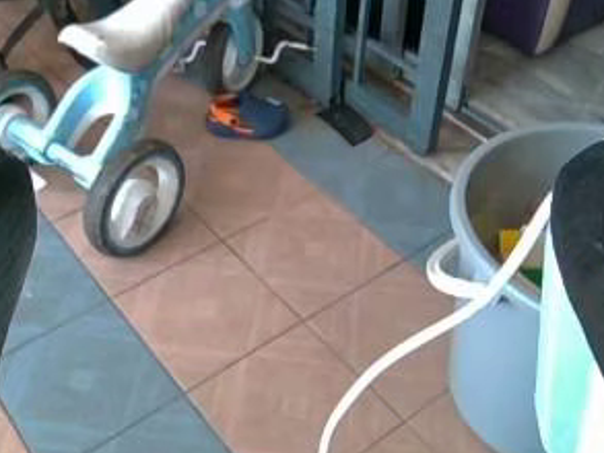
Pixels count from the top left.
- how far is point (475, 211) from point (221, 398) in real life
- 37.6 centimeters
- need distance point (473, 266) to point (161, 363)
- 43.6 centimeters
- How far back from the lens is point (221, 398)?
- 102.3 centimeters
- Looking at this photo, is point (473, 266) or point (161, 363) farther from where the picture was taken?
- point (161, 363)
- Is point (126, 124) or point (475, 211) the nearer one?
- point (475, 211)
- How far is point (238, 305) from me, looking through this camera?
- 111.6 centimeters
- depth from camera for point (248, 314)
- 110.9 centimeters
